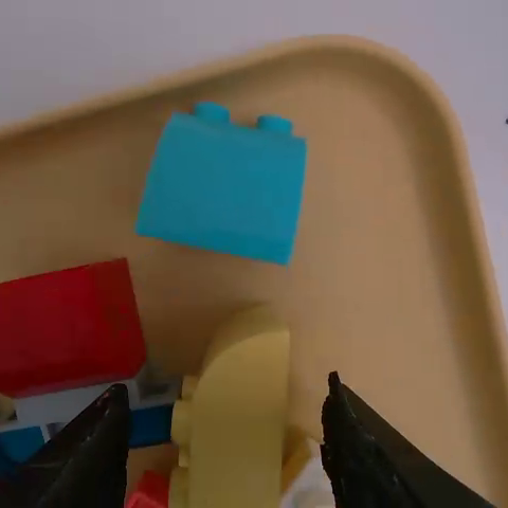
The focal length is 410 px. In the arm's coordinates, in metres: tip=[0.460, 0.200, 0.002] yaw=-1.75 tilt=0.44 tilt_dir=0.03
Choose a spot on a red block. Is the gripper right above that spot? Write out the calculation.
Red block: pixel (50, 323)
Spot straight below the gripper: (224, 407)
Gap right in the image ≈ -0.038 m
Gap up in the image ≈ 0.021 m
Image right, in the arm's axes = (cos(yaw), sin(yaw)) = (cos(-1.75), sin(-1.75)) = (-0.178, -0.984)
Image up, in the arm's axes = (-sin(yaw), cos(yaw)) = (0.984, -0.178)
Move = gap right · image right + gap up · image up = -0.038 · (-0.178, -0.984) + 0.021 · (0.984, -0.178) = (0.027, 0.034) m
Goal = tip + move = (0.460, 0.200) + (0.027, 0.034) = (0.487, 0.234) m
Length of the move = √(0.027² + 0.034²) = 0.043 m
Lined up (within 0.02 m)? 0.043 ≥ 0.02, so no
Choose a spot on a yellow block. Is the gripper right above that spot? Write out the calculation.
Yellow block: pixel (240, 434)
Spot straight below the gripper: (224, 407)
Gap right in the image ≈ 0.005 m
Gap up in the image ≈ -0.003 m
Image right, in the arm's axes = (cos(yaw), sin(yaw)) = (cos(-1.75), sin(-1.75)) = (-0.178, -0.984)
Image up, in the arm's axes = (-sin(yaw), cos(yaw)) = (0.984, -0.178)
Move = gap right · image right + gap up · image up = 0.005 · (-0.178, -0.984) + (-0.003) · (0.984, -0.178) = (-0.004, -0.004) m
Goal = tip + move = (0.460, 0.200) + (-0.004, -0.004) = (0.456, 0.196) m
Length of the move = √((-0.004)² + (-0.004)²) = 0.006 m
Lined up (within 0.02 m)? 0.006 < 0.02, so yes
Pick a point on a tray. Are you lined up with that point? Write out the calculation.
Tray: pixel (425, 95)
Spot straight below the gripper: (224, 407)
Gap right in the image ≈ 0.051 m
Gap up in the image ≈ 0.074 m
Image right, in the arm's axes = (cos(yaw), sin(yaw)) = (cos(-1.75), sin(-1.75)) = (-0.178, -0.984)
Image up, in the arm's axes = (-sin(yaw), cos(yaw)) = (0.984, -0.178)
Move = gap right · image right + gap up · image up = 0.051 · (-0.178, -0.984) + 0.074 · (0.984, -0.178) = (0.064, -0.063) m
Goal = tip + move = (0.460, 0.200) + (0.064, -0.063) = (0.524, 0.137) m
Length of the move = √(0.064² + (-0.063)²) = 0.090 m
Lined up (within 0.02 m)? 0.090 ≥ 0.02, so no
